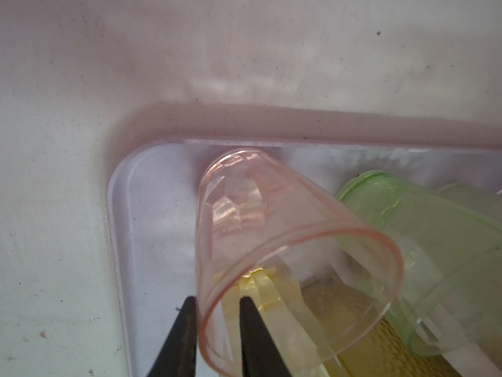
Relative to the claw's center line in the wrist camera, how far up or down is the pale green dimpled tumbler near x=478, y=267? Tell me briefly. Moving 0.5 inches up aligns it.
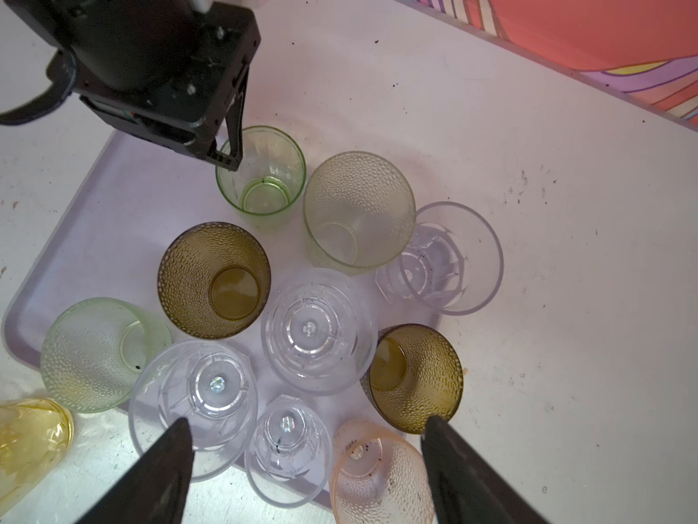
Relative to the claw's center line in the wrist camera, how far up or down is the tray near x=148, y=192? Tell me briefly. Moving 0.5 inches up aligns it.
